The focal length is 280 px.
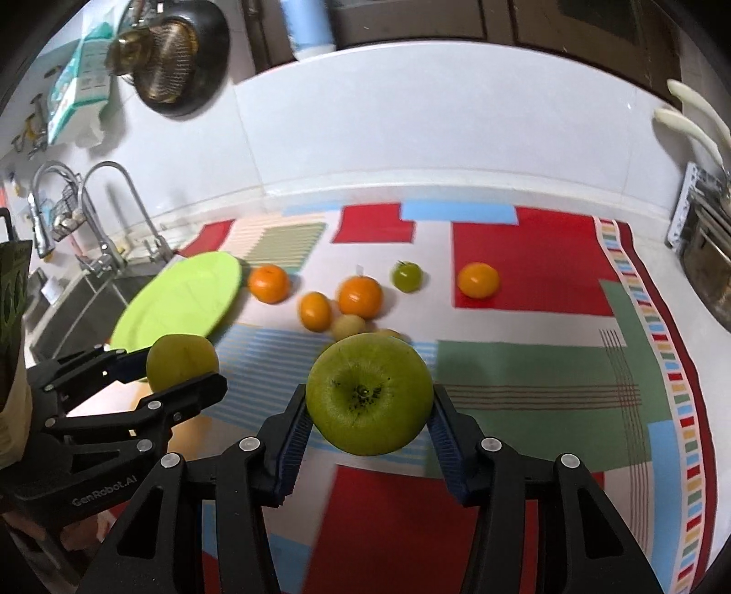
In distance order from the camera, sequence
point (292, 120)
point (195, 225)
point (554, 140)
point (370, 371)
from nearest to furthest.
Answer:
point (370, 371) < point (554, 140) < point (292, 120) < point (195, 225)

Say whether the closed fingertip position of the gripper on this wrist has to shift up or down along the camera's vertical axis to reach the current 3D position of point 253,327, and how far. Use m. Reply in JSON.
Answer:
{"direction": "up", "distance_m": 0.023}

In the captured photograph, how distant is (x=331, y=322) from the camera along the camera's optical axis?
243 millimetres

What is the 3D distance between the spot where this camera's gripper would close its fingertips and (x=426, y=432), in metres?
0.07

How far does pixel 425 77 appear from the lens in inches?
9.87

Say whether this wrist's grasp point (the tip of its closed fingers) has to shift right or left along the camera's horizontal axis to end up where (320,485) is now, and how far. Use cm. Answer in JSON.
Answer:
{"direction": "left", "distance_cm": 3.3}

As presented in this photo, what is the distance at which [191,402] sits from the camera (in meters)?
0.12

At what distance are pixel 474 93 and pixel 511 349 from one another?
1.006ft

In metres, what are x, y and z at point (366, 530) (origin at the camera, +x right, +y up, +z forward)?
(-0.002, -0.129, 0.131)

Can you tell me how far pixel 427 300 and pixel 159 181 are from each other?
58.9 cm

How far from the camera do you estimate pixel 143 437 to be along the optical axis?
0.259 feet

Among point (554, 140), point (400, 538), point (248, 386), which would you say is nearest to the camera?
point (400, 538)

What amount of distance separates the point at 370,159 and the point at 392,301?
0.23 m

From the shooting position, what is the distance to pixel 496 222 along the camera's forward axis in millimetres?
321

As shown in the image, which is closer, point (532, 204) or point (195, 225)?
point (532, 204)

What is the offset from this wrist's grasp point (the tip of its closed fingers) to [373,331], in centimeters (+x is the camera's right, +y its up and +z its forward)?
(0.3, 2.2, 11.1)

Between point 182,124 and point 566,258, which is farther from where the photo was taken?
point 182,124

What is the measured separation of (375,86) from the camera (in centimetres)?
27.1

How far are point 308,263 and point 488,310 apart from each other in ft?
0.68

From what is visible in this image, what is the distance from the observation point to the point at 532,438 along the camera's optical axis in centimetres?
15.2

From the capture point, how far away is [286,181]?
1.315 ft

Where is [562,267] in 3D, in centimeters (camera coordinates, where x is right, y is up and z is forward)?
(21.4, 5.2, 25.7)

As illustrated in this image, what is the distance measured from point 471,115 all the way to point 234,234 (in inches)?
15.84

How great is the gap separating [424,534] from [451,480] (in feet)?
0.31

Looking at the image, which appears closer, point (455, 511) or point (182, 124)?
point (455, 511)

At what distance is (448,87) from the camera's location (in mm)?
255

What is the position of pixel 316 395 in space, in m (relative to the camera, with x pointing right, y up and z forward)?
(-0.019, -0.029, 0.097)
